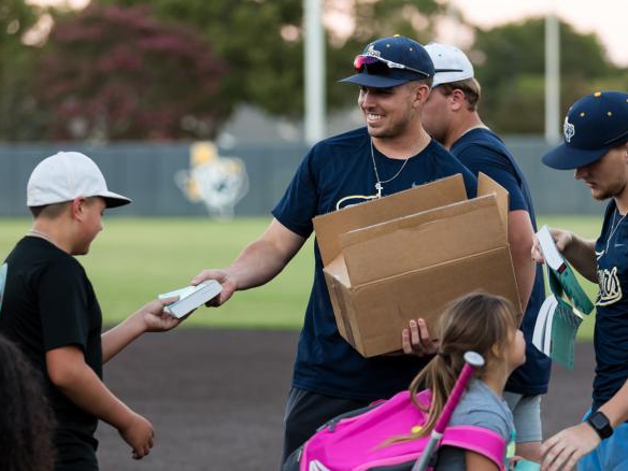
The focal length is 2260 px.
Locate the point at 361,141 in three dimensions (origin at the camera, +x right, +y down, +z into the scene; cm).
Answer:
(18, -34, 827)

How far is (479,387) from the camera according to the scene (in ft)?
21.1

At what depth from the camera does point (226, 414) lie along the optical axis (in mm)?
16052

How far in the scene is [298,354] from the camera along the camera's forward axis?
27.7ft

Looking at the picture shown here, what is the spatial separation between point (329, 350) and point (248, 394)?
9.38 m

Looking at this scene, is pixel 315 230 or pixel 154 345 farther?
pixel 154 345

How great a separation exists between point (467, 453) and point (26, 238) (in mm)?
1812

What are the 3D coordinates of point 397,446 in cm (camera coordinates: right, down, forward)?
(24, 60, 641)

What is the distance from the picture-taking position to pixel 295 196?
8.45 m

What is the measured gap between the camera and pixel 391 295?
23.7ft

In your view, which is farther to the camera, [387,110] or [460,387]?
[387,110]

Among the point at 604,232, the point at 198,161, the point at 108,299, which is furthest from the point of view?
the point at 198,161

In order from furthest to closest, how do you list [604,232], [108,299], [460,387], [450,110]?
[108,299] → [450,110] → [604,232] → [460,387]

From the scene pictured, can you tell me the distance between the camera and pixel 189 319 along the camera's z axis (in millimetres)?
25161

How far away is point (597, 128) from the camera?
686cm

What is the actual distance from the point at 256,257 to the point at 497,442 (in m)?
2.57

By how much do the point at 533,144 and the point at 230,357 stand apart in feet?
139

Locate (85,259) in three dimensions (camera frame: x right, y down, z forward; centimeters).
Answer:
(-374, 40, 3700)

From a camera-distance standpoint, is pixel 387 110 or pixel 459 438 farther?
pixel 387 110

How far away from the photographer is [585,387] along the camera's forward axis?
17664mm

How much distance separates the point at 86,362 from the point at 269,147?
54512 mm

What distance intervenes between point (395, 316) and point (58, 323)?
43.0 inches

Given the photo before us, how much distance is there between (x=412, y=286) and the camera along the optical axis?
23.7 feet
